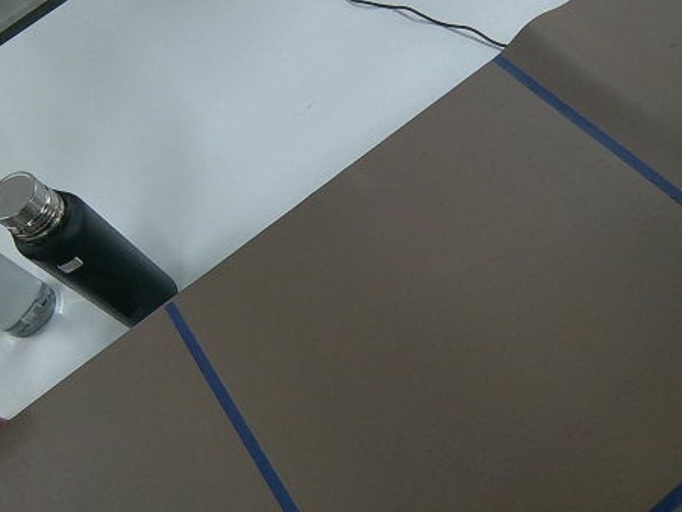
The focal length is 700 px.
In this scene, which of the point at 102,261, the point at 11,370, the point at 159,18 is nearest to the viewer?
the point at 102,261

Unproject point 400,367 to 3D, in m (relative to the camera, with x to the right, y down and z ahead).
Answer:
(0.049, 0.091, 0.573)

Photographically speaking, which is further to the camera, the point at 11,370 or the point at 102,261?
the point at 11,370

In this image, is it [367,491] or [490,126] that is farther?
[490,126]

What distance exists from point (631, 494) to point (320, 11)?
28.81 inches

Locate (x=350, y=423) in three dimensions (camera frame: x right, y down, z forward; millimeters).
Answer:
(8, 133, 563)

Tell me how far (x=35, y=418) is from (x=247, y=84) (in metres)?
0.488

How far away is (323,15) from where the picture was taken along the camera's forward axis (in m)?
0.955

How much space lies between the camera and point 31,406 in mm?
662

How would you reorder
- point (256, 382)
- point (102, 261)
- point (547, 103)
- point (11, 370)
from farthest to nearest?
point (11, 370), point (102, 261), point (547, 103), point (256, 382)

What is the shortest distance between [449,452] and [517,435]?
0.173ft

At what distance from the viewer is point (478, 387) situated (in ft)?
1.788

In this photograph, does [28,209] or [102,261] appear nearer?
[28,209]

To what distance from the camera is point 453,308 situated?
583 mm

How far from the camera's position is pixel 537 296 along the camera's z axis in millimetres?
566

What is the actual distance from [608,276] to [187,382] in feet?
1.205

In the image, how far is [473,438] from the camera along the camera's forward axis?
1.732 feet

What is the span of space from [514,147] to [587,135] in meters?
0.065

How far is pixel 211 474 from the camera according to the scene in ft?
1.896

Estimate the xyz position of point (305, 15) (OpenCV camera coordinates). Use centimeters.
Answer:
(-4.8, -32.8, 96.5)

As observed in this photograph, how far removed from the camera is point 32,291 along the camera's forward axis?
2.693 ft

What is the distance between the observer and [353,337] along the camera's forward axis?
1.961 ft

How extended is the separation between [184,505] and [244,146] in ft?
1.489
